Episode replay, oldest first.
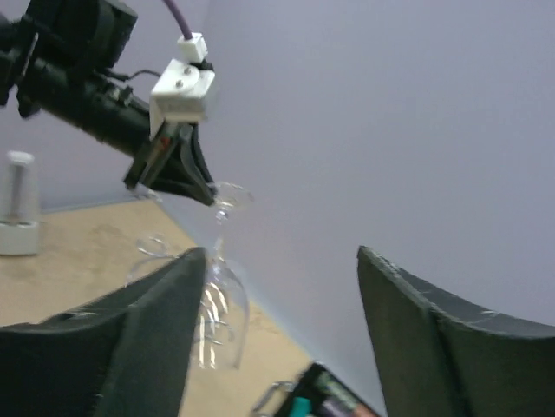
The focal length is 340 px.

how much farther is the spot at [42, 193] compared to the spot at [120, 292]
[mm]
That's about 753 mm.

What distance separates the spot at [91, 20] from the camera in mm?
I'd say 270 mm.

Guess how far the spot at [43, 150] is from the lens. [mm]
786 mm from the camera.

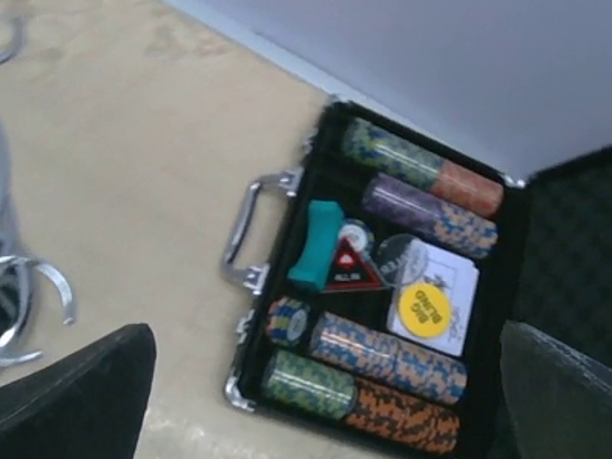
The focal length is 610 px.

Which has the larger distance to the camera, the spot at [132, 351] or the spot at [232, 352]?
Farther: the spot at [232, 352]

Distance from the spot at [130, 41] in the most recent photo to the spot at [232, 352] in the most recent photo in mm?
It comes to 299 mm.

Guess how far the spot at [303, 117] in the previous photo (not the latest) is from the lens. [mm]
Roughly 758 mm from the viewpoint.

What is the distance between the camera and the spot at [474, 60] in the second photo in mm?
559 mm or so.

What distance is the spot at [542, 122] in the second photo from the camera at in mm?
Depth: 590 mm.

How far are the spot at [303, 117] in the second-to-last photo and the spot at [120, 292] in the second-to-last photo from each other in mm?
It comes to 710 mm.

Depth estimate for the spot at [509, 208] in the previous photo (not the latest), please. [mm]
Its depth is about 570 mm.

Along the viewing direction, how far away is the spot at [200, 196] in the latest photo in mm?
Roughly 540 mm from the viewpoint.

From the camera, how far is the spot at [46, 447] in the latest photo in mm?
It's about 94 mm away.

